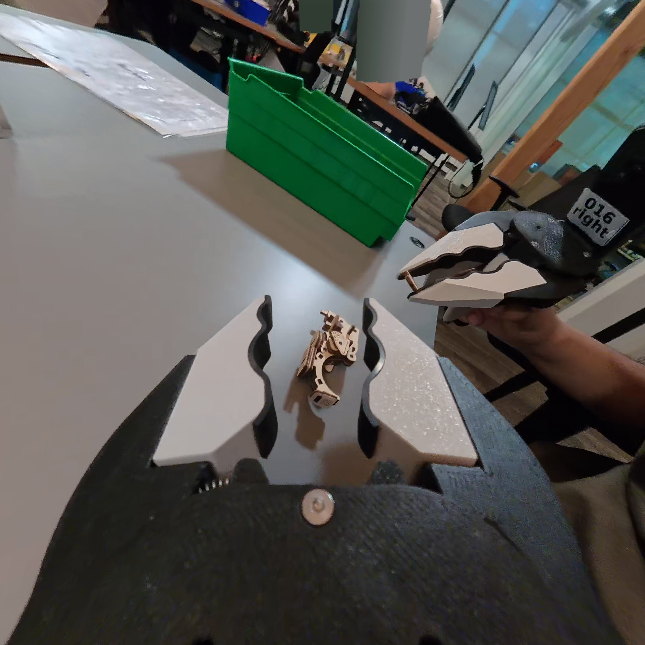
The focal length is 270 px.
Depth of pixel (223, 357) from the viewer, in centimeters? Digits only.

9.1

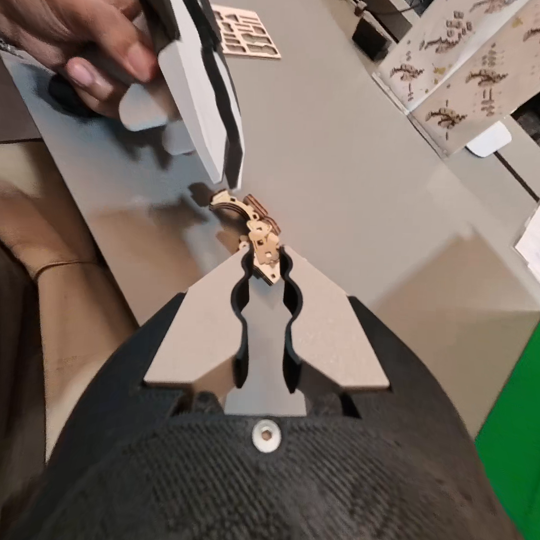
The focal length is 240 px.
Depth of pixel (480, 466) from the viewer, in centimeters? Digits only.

5.0

